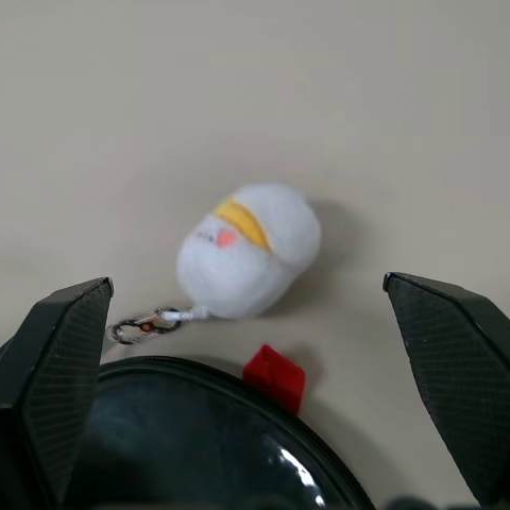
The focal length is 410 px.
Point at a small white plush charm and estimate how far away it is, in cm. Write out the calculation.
Position in the image: (248, 250)
Edge pixels: (194, 302), (304, 200)
Size in the image = √((304 - 194)² + (302 - 200)²) = 150 px
Actual size ≈ 6.4 cm
Depth = focal length × actual size / size in the image = 410 × 6.4 / 150 = 17.5 cm
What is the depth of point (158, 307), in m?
0.200
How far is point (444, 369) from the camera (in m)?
0.078
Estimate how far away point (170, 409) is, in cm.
16.6
